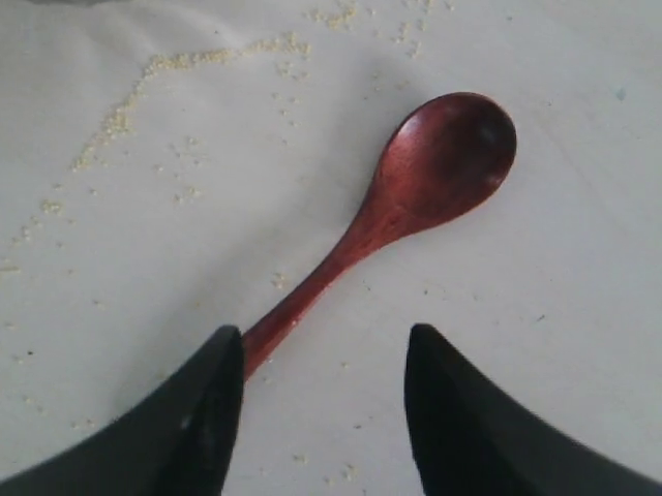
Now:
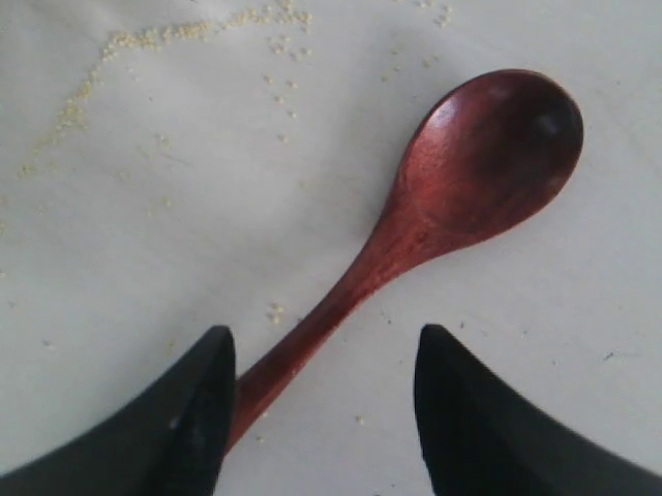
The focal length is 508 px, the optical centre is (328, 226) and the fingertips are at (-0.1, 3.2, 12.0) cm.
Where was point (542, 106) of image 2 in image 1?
[484, 122]
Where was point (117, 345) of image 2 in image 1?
[153, 303]
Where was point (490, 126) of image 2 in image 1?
[447, 136]
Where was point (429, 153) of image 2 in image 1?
[401, 156]
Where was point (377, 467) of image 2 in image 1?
[358, 403]
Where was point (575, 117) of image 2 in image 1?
[510, 130]
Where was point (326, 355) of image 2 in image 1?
[318, 313]
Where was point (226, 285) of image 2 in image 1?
[239, 258]
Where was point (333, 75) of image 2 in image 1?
[326, 94]
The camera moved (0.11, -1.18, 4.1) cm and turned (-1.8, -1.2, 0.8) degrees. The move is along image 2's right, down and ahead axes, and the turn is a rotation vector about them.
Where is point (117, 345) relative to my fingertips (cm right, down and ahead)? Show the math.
Match in image 1: (153, 303)
Lens distortion: small
Without the rotation = (153, 303) rotated by (1.8, 1.2, -0.8) degrees = (167, 289)
Shift in y = 289 - 345 = -56 px
Pixels from centre = 289 - 226 = 63 px
Depth = (focal length * move down - pixels from centre * move ahead) / shift = (508 * (-1.18) - 63 * 4.1) / (-56) = (-599.44 - 258.3) / (-56) = -857.74 / (-56) = 15.3 cm
Right of the camera = (x - centre x) * depth / focal length = (117 - 328) * 15.3 / 508 = -6.4 cm
Down from the camera = (y - centre y) * depth / focal length = (345 - 226) * 15.3 / 508 = 3.6 cm
From the fingertips = (right, down, depth) - fingertips = (-6.4, 3.6, 15.3) - (-0.1, 3.2, 12.0) = (-6.3, 0.4, 3.3) cm
Would closing now pinch that exact spot? no
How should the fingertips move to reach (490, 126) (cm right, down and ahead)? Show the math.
Match in image 1: (447, 136)
Lens distortion: small
Without the rotation = (447, 136) rotated by (1.8, 1.2, -0.8) degrees = (458, 117)
Shift in x = 458 - 490 = -32 px
Pixels from centre = 458 - 328 = 130 px
Depth = (focal length * move right - pixels from centre * move ahead) / shift = (508 * 0.11 - 130 * 4.1) / (-32) = (55.88 - 533) / (-32) = -477.12 / (-32) = 14.9 cm
Right of the camera = (x - centre x) * depth / focal length = (490 - 328) * 14.9 / 508 = 4.8 cm
Down from the camera = (y - centre y) * depth / focal length = (126 - 226) * 14.9 / 508 = -2.9 cm
From the fingertips = (right, down, depth) - fingertips = (4.8, -2.9, 14.9) - (-0.1, 3.2, 12.0) = (4.9, -6.1, 2.9) cm
Would closing now pinch that exact spot? no
